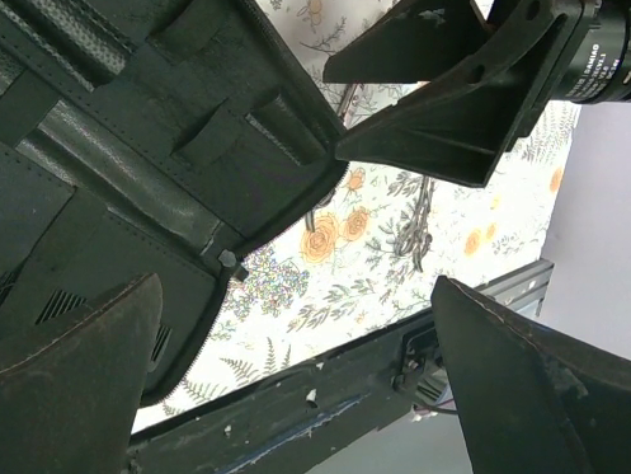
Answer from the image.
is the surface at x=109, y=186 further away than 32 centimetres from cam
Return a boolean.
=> false
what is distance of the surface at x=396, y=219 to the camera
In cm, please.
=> Roughly 44.6 centimetres from the viewpoint.
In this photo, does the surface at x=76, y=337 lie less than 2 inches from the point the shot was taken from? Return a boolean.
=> false
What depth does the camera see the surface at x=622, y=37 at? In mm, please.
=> 233 millimetres from the camera.
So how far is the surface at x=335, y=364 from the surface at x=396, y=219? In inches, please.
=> It's about 5.6 inches.
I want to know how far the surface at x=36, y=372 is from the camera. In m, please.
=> Somewhere near 0.079 metres.
